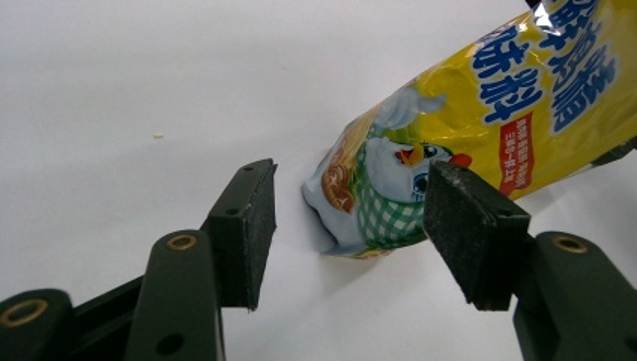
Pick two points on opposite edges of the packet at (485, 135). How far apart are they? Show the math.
True span ≈ 6.9 cm
Opposite edges: (443, 62), (521, 196)
Span in pixels = √((521 - 443)² + (196 - 62)²) = 155 px
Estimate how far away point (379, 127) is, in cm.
16.3
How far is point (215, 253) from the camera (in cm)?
7.5
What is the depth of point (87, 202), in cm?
15.5
